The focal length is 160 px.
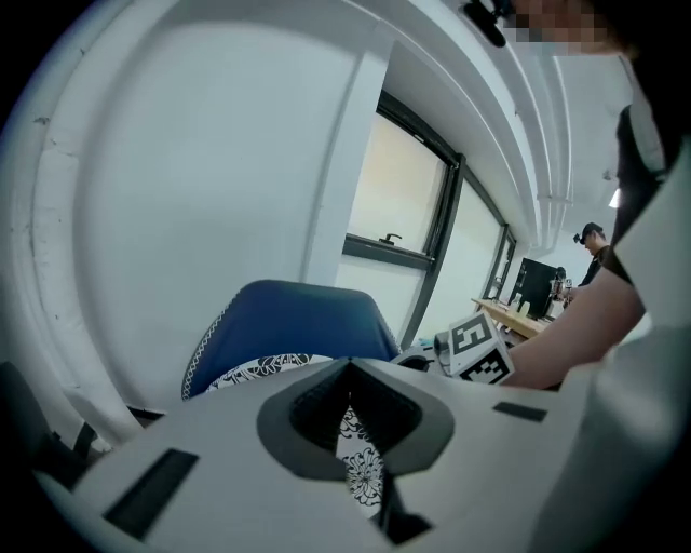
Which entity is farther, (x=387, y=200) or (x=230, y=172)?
(x=387, y=200)

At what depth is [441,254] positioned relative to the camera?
1.09 m

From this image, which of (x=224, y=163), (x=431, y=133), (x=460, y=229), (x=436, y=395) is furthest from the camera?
(x=460, y=229)

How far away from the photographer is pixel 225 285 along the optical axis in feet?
1.23

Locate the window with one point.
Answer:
[402,183]

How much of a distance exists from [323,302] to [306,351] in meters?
0.10

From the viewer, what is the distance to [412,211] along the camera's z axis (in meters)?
1.00

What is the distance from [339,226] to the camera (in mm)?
442

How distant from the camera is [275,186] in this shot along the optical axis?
1.170 feet

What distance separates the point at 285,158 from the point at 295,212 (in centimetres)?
14.2

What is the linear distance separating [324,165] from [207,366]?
50.6 centimetres

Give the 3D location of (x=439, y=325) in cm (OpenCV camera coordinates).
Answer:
(103.7, 54.2, 162.9)

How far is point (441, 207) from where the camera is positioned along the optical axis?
1.05m

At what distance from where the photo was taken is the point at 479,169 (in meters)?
0.98

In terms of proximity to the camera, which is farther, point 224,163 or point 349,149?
point 349,149

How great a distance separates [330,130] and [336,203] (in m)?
0.21

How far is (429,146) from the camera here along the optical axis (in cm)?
81.2

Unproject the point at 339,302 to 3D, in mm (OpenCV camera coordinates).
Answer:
(-14, 53, 327)
